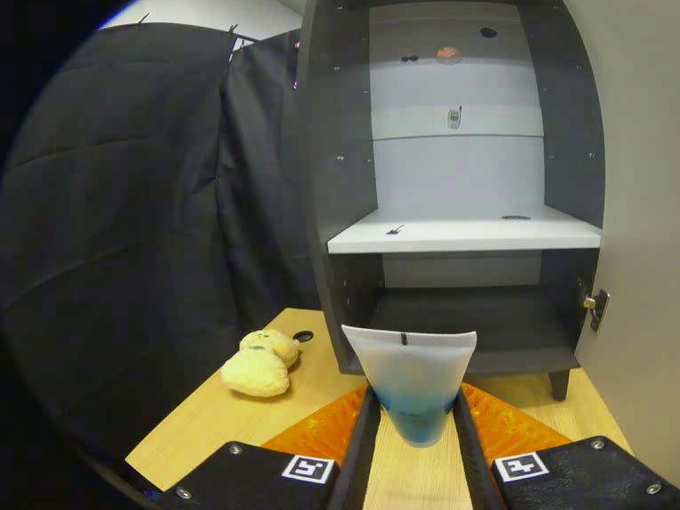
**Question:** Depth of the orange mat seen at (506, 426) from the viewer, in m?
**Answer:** ~0.076m

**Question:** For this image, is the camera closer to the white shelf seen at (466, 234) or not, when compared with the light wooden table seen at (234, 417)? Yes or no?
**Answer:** yes

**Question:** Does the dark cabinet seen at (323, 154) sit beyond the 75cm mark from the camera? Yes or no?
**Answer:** no

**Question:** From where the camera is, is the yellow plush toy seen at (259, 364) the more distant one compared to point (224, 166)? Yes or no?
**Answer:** no

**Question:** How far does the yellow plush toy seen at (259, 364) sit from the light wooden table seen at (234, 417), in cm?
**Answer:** ~13.4cm

